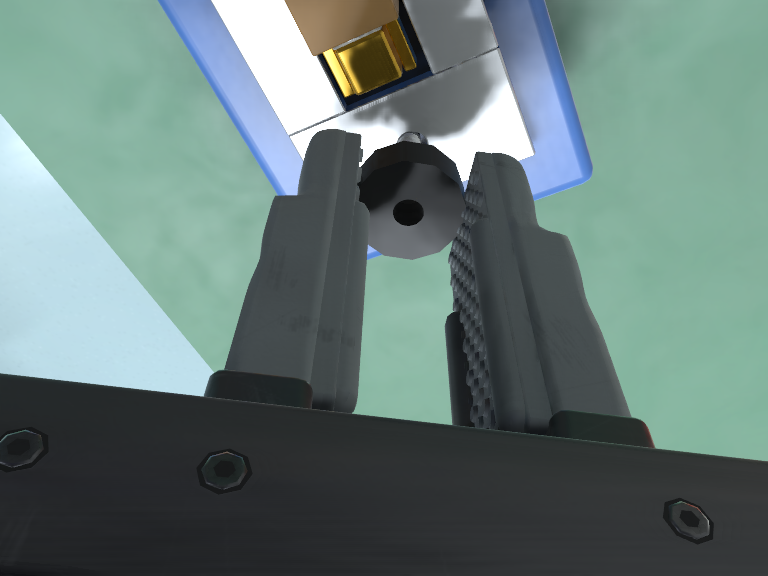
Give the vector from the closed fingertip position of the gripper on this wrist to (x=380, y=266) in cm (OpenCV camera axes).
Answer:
(-0.7, 1.1, 12.8)

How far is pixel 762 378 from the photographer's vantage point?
1.027 ft

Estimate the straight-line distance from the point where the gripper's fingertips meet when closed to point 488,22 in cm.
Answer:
4.4

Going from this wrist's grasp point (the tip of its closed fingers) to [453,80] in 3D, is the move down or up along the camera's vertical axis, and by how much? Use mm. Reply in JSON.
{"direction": "up", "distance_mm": 30}

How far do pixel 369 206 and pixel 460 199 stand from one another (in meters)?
0.02

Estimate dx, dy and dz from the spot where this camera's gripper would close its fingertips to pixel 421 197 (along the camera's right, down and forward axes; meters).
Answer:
(0.003, 0.001, -0.007)

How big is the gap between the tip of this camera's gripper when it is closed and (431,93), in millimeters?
31

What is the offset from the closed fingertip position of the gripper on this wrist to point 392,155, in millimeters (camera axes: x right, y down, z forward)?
(-4, -8, -9)

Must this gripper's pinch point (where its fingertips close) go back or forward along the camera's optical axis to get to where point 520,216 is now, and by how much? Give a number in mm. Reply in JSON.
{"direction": "back", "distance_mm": 28}

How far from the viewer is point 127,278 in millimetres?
1324

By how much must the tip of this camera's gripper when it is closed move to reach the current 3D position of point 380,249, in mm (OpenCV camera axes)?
(-6, 11, 2)

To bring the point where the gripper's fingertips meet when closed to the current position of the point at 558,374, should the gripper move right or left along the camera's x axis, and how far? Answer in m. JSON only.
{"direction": "right", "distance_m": 0.018}

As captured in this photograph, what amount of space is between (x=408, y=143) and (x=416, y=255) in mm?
25

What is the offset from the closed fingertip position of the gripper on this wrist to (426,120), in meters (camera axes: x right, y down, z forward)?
(0.005, -0.022, 0.018)

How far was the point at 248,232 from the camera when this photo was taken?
27.1cm

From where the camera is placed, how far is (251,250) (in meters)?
0.28

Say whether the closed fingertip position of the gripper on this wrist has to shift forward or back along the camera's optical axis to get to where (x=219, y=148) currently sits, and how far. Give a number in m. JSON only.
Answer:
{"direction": "forward", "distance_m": 0.097}

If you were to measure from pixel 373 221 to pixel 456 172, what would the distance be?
0.068ft

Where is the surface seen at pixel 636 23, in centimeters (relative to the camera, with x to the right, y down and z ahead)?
(8.0, -8.4, 21.9)

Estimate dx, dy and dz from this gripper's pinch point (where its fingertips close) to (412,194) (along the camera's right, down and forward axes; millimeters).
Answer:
(1, 0, -7)
